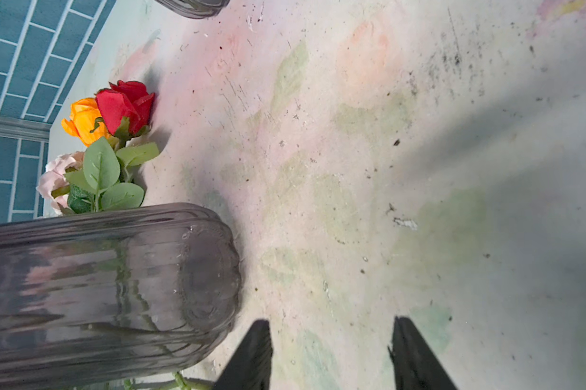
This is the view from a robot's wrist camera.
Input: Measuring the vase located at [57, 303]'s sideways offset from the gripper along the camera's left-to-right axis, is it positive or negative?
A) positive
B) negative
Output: B
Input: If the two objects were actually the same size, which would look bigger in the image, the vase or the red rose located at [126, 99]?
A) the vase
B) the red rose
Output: A
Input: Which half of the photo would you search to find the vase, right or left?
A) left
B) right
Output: A
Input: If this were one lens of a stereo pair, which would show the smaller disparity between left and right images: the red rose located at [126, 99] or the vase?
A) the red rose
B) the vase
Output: A
